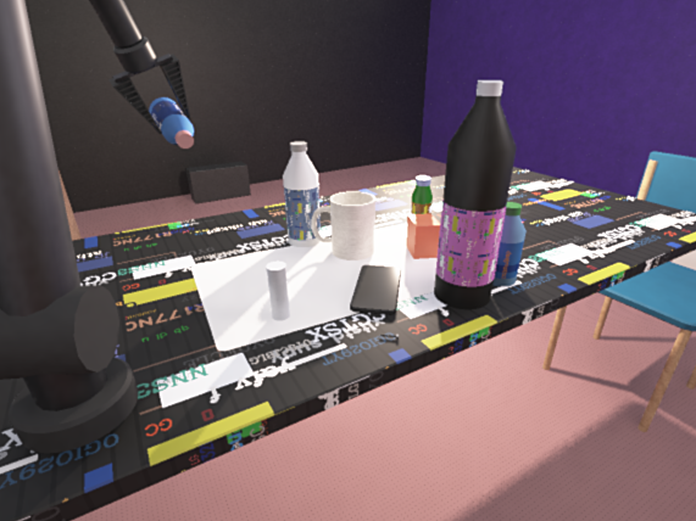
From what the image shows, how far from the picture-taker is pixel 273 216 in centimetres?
98.8

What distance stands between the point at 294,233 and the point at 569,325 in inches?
67.19

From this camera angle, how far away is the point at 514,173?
1323 mm

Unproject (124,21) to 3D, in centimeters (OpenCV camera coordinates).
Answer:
(-34.7, -37.4, 65.2)

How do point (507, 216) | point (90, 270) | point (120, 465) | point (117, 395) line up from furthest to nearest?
point (90, 270), point (507, 216), point (117, 395), point (120, 465)

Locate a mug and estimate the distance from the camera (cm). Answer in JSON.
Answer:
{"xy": [350, 225], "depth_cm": 73.7}

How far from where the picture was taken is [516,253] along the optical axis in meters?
0.65

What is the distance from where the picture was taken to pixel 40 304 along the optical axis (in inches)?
14.36

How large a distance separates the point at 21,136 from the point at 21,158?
0.02 meters

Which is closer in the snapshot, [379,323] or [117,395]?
[117,395]

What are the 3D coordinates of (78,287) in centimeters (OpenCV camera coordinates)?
(-25.2, 2.6, 39.0)

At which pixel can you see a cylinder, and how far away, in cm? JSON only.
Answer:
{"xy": [278, 290], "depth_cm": 57.2}

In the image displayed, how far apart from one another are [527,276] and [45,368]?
2.204 feet

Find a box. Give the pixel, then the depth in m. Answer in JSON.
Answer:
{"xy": [422, 236], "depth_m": 0.750}

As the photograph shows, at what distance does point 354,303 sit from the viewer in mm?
618

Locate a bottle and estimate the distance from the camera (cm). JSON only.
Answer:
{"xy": [301, 197], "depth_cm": 77.8}

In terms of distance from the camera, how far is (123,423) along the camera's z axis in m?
0.43

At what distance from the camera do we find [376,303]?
2.025ft

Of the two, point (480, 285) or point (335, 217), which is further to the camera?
point (335, 217)

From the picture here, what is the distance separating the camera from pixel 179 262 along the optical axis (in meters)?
0.77

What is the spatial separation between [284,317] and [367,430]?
100.4 centimetres
